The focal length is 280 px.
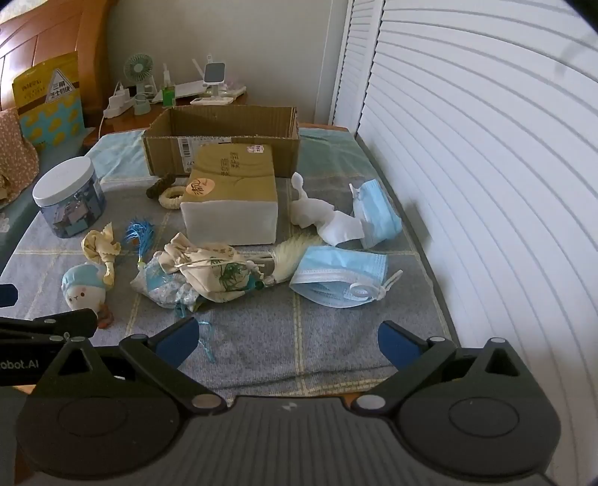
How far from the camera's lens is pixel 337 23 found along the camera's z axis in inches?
28.08

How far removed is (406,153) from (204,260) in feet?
1.06

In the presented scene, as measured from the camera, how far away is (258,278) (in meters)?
0.25

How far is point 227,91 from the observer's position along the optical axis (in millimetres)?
802

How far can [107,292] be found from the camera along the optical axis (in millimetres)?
238

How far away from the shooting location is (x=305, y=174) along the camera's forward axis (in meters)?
0.40

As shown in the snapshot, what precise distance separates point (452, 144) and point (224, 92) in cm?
78.8

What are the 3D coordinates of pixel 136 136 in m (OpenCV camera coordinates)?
(-0.323, -0.254, 0.479)

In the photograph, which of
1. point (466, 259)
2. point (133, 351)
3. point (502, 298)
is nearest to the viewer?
point (133, 351)

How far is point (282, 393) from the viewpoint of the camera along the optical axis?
0.630 ft

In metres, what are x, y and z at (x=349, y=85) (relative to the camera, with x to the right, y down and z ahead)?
(0.184, -0.541, 0.740)

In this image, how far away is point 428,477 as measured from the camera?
0.103ft

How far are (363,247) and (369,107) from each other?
368 millimetres

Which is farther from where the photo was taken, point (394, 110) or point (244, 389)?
point (394, 110)

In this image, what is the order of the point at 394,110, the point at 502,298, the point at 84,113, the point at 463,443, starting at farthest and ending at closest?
the point at 84,113 → the point at 394,110 → the point at 502,298 → the point at 463,443

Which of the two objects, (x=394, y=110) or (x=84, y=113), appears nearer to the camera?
(x=394, y=110)

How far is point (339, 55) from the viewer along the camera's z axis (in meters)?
0.80

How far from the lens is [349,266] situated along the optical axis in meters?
0.24

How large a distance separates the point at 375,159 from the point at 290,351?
410 mm

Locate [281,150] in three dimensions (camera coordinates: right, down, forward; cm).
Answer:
(-1.3, -14.4, 35.5)

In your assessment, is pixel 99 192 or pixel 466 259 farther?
pixel 99 192

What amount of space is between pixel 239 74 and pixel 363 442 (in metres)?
1.12

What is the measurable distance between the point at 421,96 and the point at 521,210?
0.23 metres
